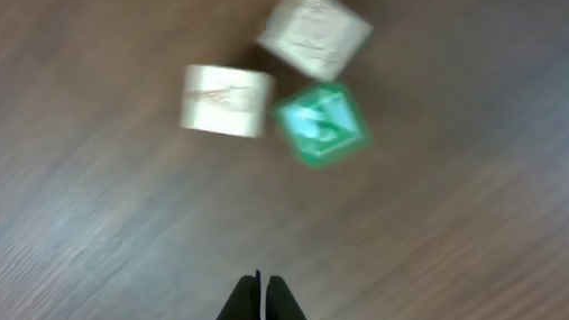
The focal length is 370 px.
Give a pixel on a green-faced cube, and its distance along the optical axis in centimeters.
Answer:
(321,125), 16.5 centimeters

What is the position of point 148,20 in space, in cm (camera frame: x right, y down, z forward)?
(-7.4, -7.6, 19.3)

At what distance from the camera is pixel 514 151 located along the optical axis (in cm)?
19.0

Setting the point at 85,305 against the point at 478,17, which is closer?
the point at 478,17

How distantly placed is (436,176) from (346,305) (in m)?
0.088

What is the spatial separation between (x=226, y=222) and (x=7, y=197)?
142 mm

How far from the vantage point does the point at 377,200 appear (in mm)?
199

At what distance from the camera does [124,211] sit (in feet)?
0.695

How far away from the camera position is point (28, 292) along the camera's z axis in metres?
0.227

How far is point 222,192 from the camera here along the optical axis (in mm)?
205

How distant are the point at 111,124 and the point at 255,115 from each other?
93 mm

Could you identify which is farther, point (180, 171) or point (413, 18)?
point (180, 171)

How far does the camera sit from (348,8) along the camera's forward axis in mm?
184

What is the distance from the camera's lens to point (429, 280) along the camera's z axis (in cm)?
20.4

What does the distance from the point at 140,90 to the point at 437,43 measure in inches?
6.21

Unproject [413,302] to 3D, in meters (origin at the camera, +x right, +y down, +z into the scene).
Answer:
(0.072, 0.079, 0.207)

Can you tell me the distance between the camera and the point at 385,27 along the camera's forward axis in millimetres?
185
